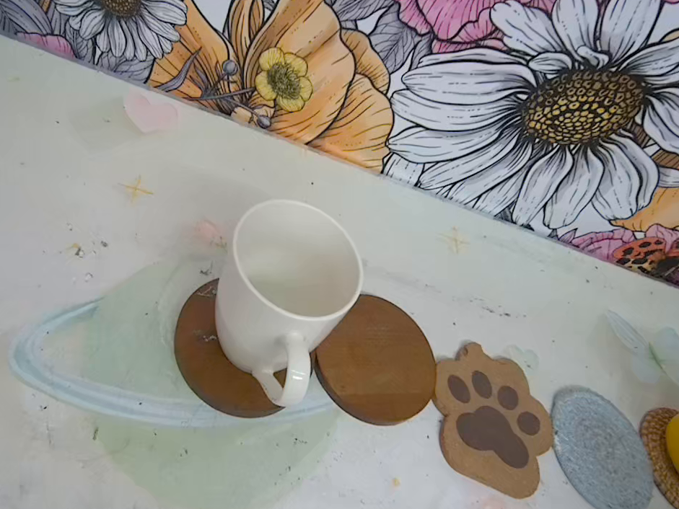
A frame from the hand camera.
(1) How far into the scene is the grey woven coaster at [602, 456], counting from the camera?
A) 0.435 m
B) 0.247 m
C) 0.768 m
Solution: A)
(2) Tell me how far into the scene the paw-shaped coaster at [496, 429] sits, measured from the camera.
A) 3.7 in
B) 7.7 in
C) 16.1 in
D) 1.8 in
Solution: C)
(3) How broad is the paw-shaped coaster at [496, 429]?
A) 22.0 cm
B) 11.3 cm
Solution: B)
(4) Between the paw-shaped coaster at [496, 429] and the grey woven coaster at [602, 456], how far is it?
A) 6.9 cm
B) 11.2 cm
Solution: B)
